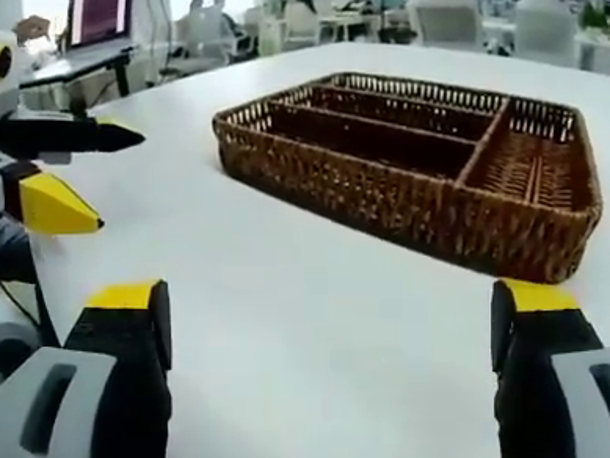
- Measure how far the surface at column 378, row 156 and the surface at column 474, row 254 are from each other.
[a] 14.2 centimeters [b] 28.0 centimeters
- a
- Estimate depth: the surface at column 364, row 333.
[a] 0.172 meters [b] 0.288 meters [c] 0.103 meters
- a
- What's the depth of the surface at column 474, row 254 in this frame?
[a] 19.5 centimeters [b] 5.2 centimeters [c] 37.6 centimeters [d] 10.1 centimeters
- a
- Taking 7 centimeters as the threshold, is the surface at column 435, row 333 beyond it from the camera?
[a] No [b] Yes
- b
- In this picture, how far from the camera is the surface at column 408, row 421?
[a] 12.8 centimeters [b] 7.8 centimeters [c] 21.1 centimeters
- a
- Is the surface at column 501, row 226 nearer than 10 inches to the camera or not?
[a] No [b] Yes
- b
